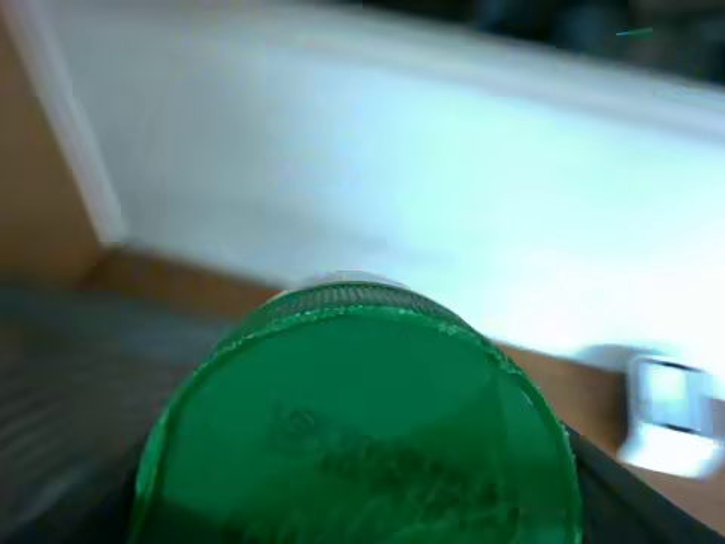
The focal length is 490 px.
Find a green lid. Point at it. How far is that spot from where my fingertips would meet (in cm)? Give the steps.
Where the fingertips would meet: pixel (358, 446), depth ≈ 9.5 cm
Green lid: pixel (360, 429), depth ≈ 7.3 cm
Ahead = object depth − fingertip depth = 7.3 − 9.5 = -2.2 cm
Right of the fingertips ≈ 0.0 cm
Down from the fingertips ≈ -1.0 cm
Straight-line distance = √(ahead² + right² + down²) = √((-2.2)² + 0.0² + (-1.0)²) = 2.4 cm
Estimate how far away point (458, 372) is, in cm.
7.5
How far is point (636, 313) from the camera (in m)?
0.632
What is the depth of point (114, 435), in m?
0.448
